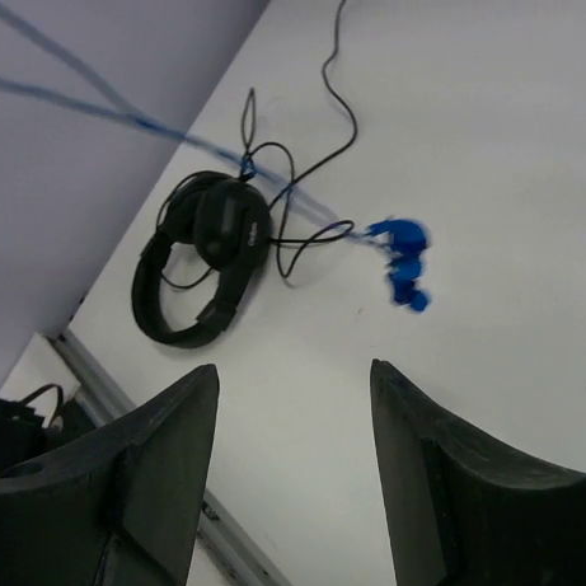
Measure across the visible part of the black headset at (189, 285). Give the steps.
Actual size: about 17.2 cm
Endpoints: (162, 343), (240, 179)
Size in the image = sqrt((240 - 162)^2 + (343 - 179)^2) = 182 px
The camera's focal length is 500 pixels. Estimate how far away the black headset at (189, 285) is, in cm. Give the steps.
Distance from the camera = focal length * actual size / size in the image = 500 * 17.2 / 182 = 47.3 cm
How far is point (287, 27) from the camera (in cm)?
65.0
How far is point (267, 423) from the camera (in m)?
0.41
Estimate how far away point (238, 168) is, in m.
0.58
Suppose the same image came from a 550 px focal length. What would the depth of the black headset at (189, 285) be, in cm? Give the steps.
Distance from the camera = focal length * actual size / size in the image = 550 * 17.2 / 182 = 52.0 cm
